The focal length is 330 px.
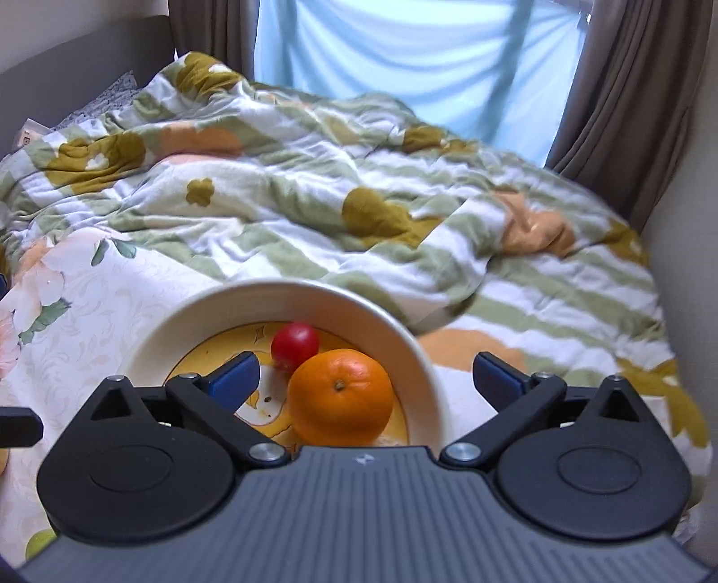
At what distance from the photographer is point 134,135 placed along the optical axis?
0.685 metres

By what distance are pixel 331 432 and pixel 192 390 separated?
0.298 ft

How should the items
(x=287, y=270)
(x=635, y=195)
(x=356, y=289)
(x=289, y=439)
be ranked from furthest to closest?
(x=635, y=195) → (x=287, y=270) → (x=356, y=289) → (x=289, y=439)

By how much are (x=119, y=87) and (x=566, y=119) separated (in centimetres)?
170.2

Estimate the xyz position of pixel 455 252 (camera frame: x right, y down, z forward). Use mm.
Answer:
(146, -37, 513)

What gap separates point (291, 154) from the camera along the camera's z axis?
28.88 inches

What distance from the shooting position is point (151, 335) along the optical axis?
18.0cm

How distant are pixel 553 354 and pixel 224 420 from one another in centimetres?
47.1

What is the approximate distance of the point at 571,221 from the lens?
69.4 centimetres

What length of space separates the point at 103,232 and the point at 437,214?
0.582m

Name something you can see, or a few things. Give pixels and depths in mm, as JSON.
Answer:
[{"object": "striped green floral blanket", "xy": [314, 202], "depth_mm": 604}, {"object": "round orange mandarin", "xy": [341, 399], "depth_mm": 156}]

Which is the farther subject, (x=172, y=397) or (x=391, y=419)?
(x=391, y=419)

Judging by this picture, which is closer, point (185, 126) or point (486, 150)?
point (185, 126)

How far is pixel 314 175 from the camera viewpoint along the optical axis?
26.16 inches

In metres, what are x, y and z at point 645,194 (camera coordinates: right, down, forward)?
(0.997, -0.288, 0.840)

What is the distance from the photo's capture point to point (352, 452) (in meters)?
0.058

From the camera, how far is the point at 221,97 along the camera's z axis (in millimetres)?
745

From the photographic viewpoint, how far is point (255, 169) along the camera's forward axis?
628mm
